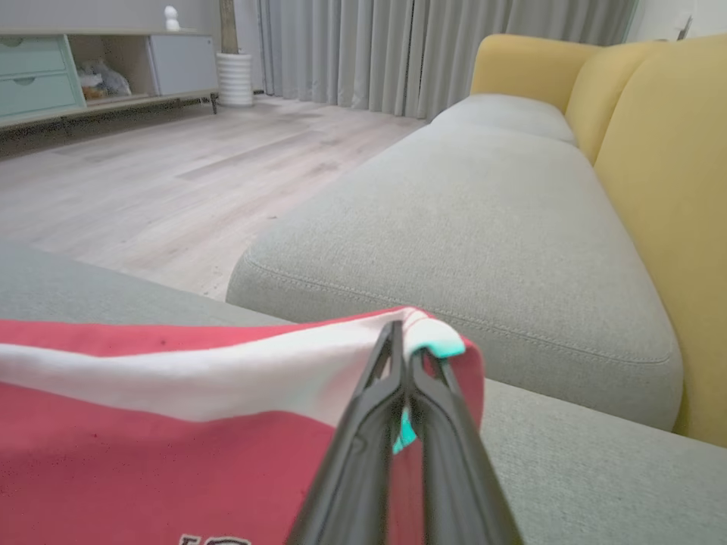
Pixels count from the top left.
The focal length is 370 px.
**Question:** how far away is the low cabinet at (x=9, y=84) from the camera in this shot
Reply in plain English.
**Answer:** The low cabinet at (x=9, y=84) has a depth from the camera of 1770 mm.

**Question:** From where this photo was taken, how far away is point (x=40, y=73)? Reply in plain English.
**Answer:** Measured from the camera, point (x=40, y=73) is 1861 mm away.

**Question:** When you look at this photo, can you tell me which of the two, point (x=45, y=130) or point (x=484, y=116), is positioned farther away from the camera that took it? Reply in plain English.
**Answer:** Out of point (x=45, y=130) and point (x=484, y=116), the one further from the camera is point (x=45, y=130).

